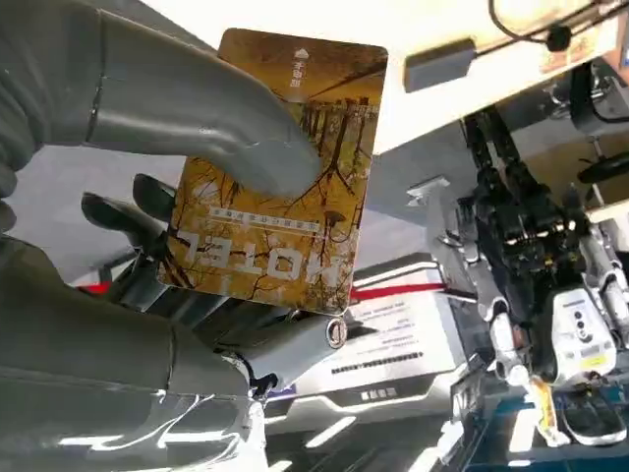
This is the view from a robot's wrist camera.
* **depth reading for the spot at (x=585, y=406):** 1.91 metres.
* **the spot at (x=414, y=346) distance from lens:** 7.77 metres.
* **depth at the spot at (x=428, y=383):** 7.60 metres.
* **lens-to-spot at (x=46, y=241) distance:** 2.69 metres.
